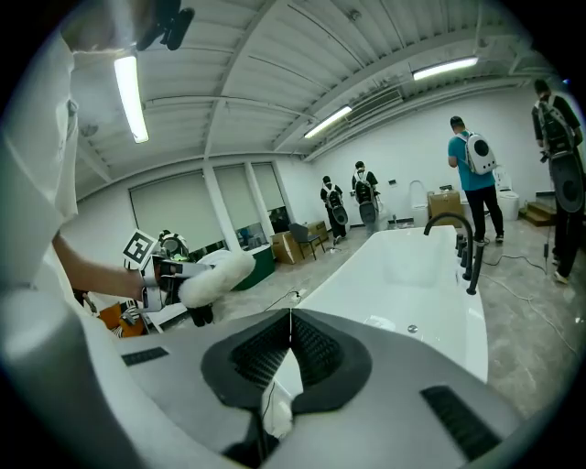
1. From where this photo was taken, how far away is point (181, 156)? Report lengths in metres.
1.895 metres
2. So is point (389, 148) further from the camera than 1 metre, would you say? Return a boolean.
true
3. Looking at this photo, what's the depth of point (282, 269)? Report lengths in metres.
2.625 metres
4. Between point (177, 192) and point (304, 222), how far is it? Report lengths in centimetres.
305.4 centimetres
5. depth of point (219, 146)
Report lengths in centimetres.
228.2 centimetres
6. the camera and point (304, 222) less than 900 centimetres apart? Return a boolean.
true
